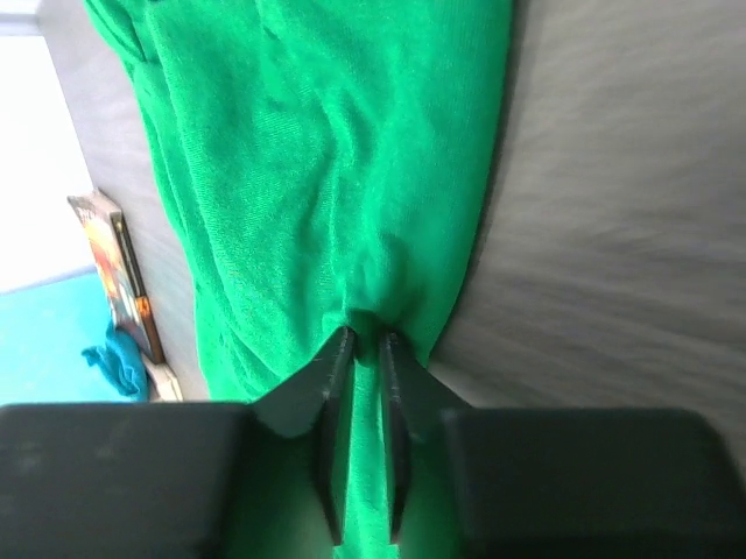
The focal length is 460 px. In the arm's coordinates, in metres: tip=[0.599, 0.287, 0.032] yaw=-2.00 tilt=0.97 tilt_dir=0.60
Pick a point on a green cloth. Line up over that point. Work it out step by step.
Green cloth: at (319, 131)
Going straight down, the gripper lands at: (383, 327)
Offset right in the image ≈ -0.018 m
Offset up in the image ≈ 0.062 m
Image right, in the arm's axes = (cos(yaw), sin(yaw)) = (cos(-2.00), sin(-2.00)) = (-0.416, -0.909)
Image up, in the arm's axes = (-sin(yaw), cos(yaw)) = (0.909, -0.416)
Move = offset right × image right + offset up × image up = -0.018 × (-0.416, -0.909) + 0.062 × (0.909, -0.416) = (0.064, -0.009) m
Target = tip + move = (0.599, 0.287) + (0.064, -0.009) = (0.663, 0.278) m
Length of the move = √(0.064² + (-0.009)²) = 0.065 m
Already lined up (within 0.02 m)? 0.065 ≥ 0.02, so no
